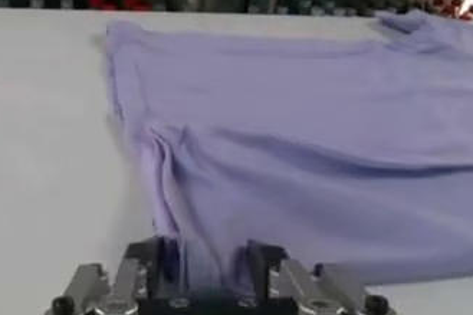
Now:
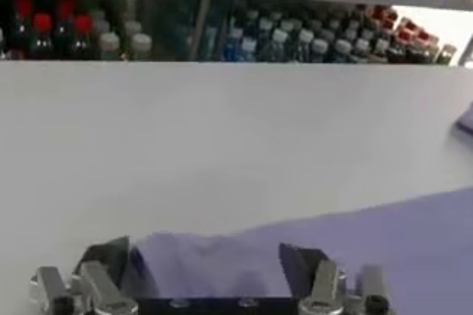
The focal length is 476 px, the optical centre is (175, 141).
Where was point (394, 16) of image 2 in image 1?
[459, 3]
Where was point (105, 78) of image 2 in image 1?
[128, 22]
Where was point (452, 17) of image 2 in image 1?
out of view
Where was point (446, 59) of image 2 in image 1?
out of view
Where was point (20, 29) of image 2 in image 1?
hidden
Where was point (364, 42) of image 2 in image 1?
hidden
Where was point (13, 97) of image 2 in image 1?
[59, 29]
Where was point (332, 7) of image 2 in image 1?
out of view
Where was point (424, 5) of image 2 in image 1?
out of view
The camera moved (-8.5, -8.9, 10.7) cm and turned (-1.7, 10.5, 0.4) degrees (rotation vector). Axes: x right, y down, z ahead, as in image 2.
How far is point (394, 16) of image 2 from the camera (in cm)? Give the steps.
In image 1: (459, 3)
Lens distortion: small
With the camera's turn undone = (459, 3) rotated by (1.7, -10.5, -0.4) degrees = (352, -2)
Parallax in x = 352 - 394 = -42 px
Pixels from centre = 352 - 175 = 177 px
Depth = (focal length · move right - pixels from centre · move ahead) / parallax = (476 · (-8.5) - 177 · 10.7) / (-42) = (-4046 - 1893.9) / (-42) = -5939.9 / (-42) = 141.4 cm
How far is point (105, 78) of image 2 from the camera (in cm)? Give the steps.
In image 1: (128, 22)
Lens distortion: small
With the camera's turn undone = (128, 22) rotated by (1.7, -10.5, -0.4) degrees = (36, 3)
Parallax in y = 3 - 78 = -75 px
Pixels from centre = 3 - 141 = -138 px
Depth = (focal length · move down - pixels from centre · move ahead) / parallax = (476 · (-8.9) - (-138) · 10.7) / (-75) = (-4236.4 - (-1476.6)) / (-75) = -2759.8 / (-75) = 36.8 cm
